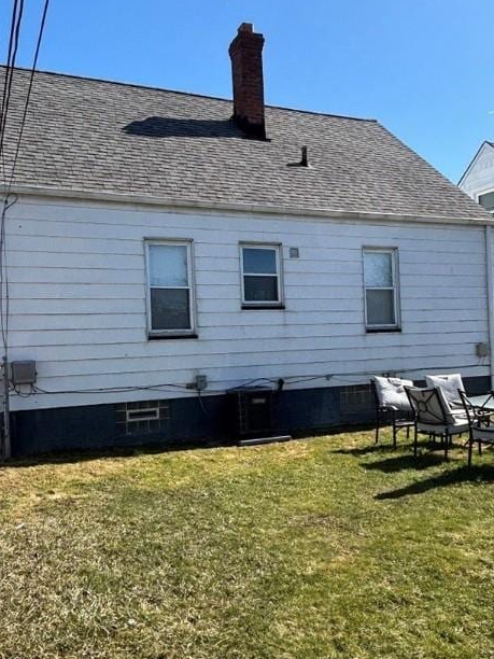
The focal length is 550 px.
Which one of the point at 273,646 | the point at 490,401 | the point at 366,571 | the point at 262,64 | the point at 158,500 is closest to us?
the point at 273,646

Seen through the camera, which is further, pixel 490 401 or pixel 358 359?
pixel 358 359

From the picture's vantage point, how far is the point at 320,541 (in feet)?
14.2

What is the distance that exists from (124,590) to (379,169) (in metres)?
10.9

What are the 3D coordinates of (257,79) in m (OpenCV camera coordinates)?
(0.24, -5.42, 12.13)

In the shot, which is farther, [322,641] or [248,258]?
[248,258]

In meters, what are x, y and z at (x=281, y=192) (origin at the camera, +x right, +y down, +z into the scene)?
(0.64, -2.52, 10.21)

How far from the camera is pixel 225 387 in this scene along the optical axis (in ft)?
30.6

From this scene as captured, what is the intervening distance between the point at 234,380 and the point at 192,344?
964 millimetres

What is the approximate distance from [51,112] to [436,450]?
881 cm

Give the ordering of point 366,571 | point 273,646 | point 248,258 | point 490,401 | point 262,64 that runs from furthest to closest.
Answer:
1. point 262,64
2. point 248,258
3. point 490,401
4. point 366,571
5. point 273,646

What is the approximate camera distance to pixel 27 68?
451 inches

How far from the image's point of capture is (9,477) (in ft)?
21.6

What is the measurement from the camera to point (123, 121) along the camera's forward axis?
426 inches

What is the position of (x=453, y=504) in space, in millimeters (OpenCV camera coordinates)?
(1974, 1671, 5129)

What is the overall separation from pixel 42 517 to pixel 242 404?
168 inches

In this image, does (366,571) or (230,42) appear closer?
(366,571)

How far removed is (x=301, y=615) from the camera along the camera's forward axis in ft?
10.2

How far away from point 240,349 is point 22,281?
142 inches

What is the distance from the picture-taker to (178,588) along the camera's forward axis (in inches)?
139

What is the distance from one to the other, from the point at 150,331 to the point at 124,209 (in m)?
1.96

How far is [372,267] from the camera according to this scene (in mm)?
10724

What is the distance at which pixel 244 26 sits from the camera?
1193 cm
